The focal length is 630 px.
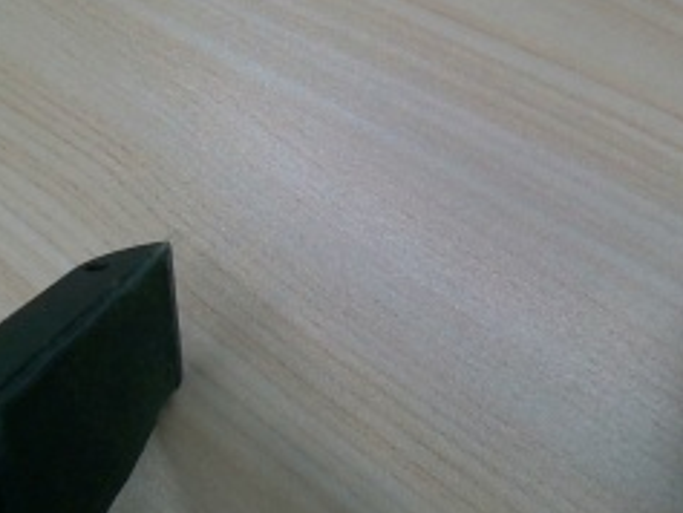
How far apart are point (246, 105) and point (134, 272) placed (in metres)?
0.060

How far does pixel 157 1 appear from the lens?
0.138 meters

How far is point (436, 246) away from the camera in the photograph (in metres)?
0.108

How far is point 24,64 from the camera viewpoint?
134 mm

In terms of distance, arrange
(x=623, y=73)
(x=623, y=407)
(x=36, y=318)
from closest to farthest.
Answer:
(x=36, y=318), (x=623, y=407), (x=623, y=73)

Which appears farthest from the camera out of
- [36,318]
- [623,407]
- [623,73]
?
[623,73]

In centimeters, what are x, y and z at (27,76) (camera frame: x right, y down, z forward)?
(-6.3, -3.7, 13.3)

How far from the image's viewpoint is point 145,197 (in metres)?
0.118

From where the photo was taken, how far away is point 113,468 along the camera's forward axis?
0.072m

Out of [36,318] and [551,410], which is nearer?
[36,318]

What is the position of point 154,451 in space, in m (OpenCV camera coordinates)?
(-0.028, 0.029, 0.099)

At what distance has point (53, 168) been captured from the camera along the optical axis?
12.3 centimetres

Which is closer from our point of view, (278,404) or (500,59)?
(278,404)

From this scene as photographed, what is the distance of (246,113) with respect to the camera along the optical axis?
124 millimetres

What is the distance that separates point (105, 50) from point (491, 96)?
0.264ft

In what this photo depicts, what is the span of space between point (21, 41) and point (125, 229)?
5.4cm

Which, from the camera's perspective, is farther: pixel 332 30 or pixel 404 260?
pixel 332 30

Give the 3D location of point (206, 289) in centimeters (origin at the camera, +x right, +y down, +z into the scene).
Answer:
(-2.2, 0.5, 10.9)

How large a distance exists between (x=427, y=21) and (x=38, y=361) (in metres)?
0.102

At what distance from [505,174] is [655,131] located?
3.1cm

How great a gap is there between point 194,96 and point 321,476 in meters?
0.076

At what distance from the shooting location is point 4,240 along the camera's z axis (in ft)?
0.384

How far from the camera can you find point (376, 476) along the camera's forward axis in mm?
94
